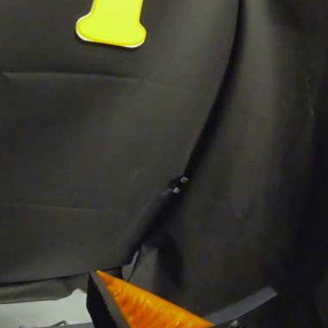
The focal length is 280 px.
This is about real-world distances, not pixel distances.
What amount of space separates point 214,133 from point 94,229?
45.2 centimetres

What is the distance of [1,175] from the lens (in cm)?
50.2

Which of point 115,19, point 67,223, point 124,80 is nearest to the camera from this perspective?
point 115,19

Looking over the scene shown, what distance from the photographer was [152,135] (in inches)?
27.14

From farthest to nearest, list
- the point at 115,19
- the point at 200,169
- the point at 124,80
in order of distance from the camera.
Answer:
the point at 200,169 > the point at 124,80 > the point at 115,19

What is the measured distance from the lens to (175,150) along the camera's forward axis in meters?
0.769

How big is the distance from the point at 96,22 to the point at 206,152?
479 millimetres

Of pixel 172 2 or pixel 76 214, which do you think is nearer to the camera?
pixel 172 2

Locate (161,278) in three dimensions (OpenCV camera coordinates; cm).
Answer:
(2.6, 43.8, 90.9)

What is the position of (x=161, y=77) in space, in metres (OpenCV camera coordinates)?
(0.009, -0.218, 0.617)

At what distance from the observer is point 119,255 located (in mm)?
906

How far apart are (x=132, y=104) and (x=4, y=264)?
23.28 inches

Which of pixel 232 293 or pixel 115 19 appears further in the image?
pixel 232 293

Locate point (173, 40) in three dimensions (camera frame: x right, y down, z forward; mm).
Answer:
(52, -308, 584)

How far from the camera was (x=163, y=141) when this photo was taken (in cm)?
72.2

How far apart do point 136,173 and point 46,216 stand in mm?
260

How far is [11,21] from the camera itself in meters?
0.370

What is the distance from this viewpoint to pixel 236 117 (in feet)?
2.382

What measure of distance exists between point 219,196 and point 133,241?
0.334 meters

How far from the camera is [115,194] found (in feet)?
2.372

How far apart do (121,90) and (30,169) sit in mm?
277

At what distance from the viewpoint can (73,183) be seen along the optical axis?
2.048 feet

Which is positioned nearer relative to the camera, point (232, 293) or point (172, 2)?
point (172, 2)
